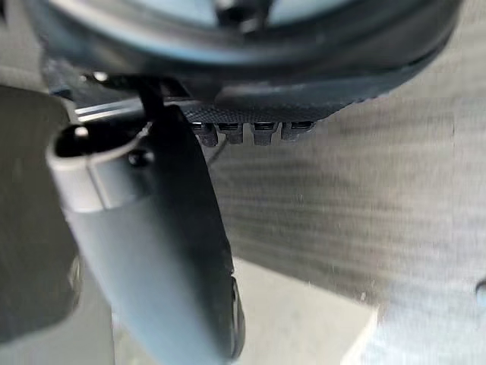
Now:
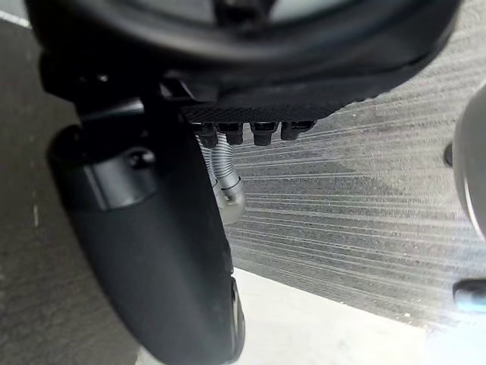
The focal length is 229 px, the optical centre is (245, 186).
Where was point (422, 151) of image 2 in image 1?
[376, 148]
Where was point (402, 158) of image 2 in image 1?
[360, 154]
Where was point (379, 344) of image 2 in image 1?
[328, 316]
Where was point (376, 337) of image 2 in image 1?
[327, 311]
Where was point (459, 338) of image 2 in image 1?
[407, 319]
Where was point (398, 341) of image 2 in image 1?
[346, 315]
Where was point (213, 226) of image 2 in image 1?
on the gripper
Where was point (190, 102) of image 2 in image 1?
on the gripper
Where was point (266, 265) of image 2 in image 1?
[248, 251]
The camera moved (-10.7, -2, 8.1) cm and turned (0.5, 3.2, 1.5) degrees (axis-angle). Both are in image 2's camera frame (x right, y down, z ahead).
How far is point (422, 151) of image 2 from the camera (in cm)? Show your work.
Match in image 1: (376, 148)
Lens distortion: small
Without the rotation = (376, 148) rotated by (-0.5, -3.2, -1.5) degrees = (358, 148)
Shift in x = 358 - 422 = -64 px
Pixels from centre = 358 - 245 = 113 px
Depth = (focal length * move right - pixels from centre * move ahead) / shift = (229 * (-10.7) - 113 * 8.1) / (-64) = (-2450.3 - 915.3) / (-64) = -3365.6 / (-64) = 52.6 cm
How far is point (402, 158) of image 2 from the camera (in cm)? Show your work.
Match in image 1: (360, 154)
Lens distortion: small
Without the rotation = (360, 154) rotated by (-0.5, -3.2, -1.5) degrees = (343, 154)
Shift in x = 343 - 402 = -59 px
Pixels from centre = 343 - 245 = 98 px
Depth = (focal length * move right - pixels from centre * move ahead) / shift = (229 * (-10.7) - 98 * 8.1) / (-59) = (-2450.3 - 793.8) / (-59) = -3244.1 / (-59) = 55.0 cm
